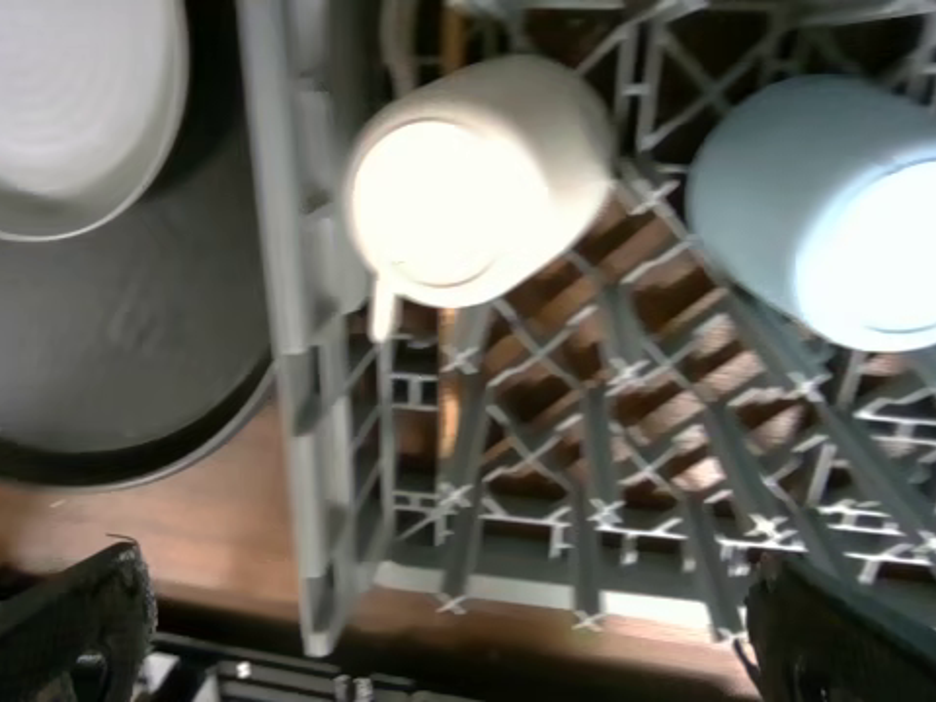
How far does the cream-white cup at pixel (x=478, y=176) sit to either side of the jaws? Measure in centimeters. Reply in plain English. Looks like 0.7 cm right.
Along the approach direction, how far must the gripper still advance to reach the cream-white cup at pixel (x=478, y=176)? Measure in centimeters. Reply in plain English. 9.4 cm or so.
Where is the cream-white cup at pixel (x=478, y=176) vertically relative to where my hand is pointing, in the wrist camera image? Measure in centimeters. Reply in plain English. Roughly 4.4 cm up.
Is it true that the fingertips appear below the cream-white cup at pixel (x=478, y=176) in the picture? Yes.
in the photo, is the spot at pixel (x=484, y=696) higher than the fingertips No.
